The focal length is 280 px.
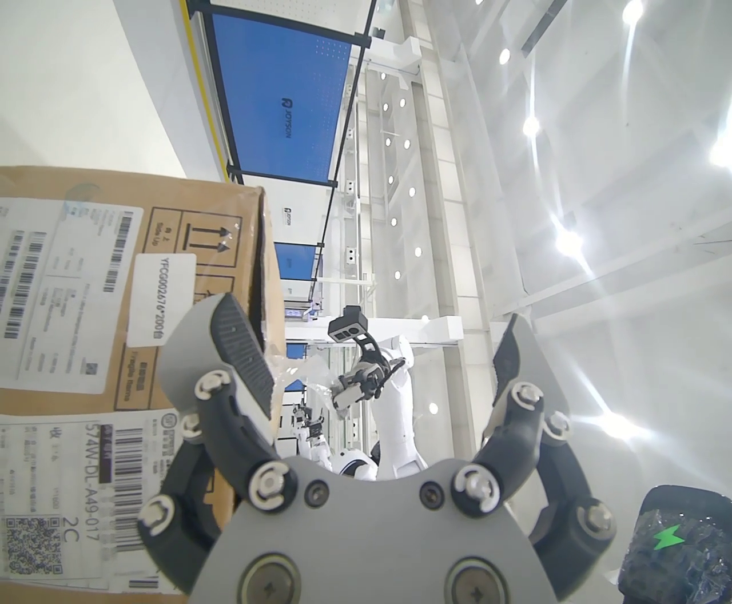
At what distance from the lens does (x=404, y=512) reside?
0.185 ft

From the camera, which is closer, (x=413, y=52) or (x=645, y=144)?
(x=645, y=144)

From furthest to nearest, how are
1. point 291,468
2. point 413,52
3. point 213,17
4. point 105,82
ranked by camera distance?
point 413,52 → point 213,17 → point 105,82 → point 291,468

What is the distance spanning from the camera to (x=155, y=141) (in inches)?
12.52

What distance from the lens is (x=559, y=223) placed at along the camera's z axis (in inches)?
137.25

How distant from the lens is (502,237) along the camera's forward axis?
4347 mm

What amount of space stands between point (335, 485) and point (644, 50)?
4627mm

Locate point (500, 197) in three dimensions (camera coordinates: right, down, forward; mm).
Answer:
(2049, -1681, 4369)

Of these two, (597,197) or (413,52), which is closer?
(597,197)

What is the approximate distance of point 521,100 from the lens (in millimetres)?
3965

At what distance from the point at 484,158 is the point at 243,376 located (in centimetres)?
559.7

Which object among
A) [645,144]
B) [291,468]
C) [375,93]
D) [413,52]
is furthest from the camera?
[375,93]

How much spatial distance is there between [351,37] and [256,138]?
116.4 centimetres

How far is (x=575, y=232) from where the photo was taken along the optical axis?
3294mm

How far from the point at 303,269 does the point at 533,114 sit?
164.91 inches

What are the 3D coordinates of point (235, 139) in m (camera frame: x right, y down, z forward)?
(-1.245, -1.460, 2.395)

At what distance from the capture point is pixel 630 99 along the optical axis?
2642 millimetres

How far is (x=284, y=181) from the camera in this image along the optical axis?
2.875m

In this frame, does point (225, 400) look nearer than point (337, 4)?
Yes

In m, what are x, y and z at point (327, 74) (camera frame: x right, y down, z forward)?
(-0.339, -1.682, 1.956)

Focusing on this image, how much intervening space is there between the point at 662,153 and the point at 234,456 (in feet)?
13.263

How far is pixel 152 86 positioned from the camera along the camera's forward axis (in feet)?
4.318

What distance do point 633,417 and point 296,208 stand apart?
429.6 centimetres
